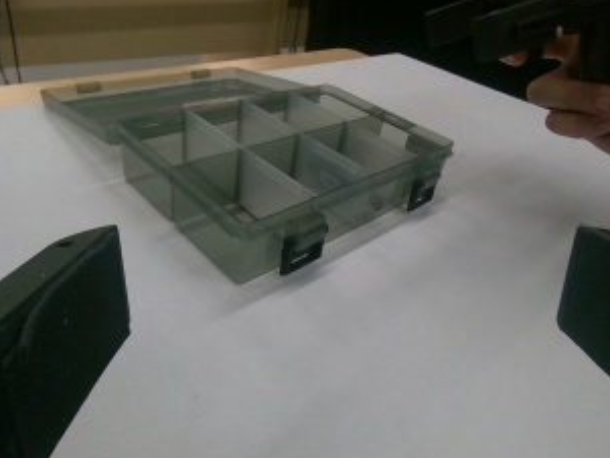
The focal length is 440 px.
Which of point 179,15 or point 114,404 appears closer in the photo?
point 114,404

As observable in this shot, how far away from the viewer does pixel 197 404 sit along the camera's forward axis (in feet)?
0.562

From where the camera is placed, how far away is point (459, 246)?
0.291 metres

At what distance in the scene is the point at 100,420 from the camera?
0.523 ft

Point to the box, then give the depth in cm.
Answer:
(272, 183), 25.4 cm

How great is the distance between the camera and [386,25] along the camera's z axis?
4.410 feet

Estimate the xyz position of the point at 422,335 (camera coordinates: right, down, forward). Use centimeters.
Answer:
(5.9, 5.4, 22.2)

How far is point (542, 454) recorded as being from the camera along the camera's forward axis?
18.0 centimetres

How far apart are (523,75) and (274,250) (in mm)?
1046

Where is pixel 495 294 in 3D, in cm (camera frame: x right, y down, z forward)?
(11.1, 3.8, 25.7)

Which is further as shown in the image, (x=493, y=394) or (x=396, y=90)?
(x=396, y=90)

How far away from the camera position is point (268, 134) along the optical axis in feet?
1.035

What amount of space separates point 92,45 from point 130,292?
1544mm

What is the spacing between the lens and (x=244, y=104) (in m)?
0.325

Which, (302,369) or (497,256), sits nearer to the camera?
(302,369)

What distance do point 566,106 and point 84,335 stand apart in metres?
0.330

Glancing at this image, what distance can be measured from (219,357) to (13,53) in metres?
1.520

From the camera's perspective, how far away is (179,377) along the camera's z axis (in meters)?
0.180
